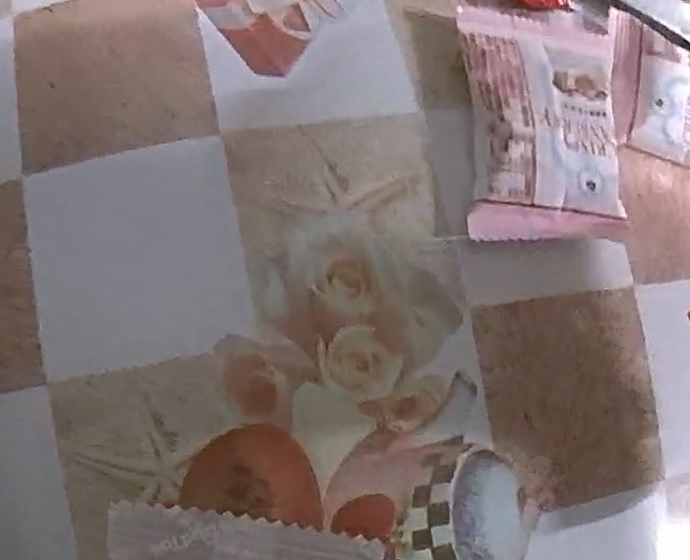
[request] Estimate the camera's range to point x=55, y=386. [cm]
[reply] Point x=55, y=386 sits about 19.7 cm away.
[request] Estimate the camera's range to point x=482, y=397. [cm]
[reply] Point x=482, y=397 sits about 22.0 cm away.
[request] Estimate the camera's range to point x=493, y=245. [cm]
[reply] Point x=493, y=245 sits about 23.3 cm away.
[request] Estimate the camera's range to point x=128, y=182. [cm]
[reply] Point x=128, y=182 sits about 21.7 cm away.
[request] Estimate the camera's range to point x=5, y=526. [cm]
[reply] Point x=5, y=526 sits about 18.2 cm away.
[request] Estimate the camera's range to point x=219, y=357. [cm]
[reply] Point x=219, y=357 sits about 20.8 cm away.
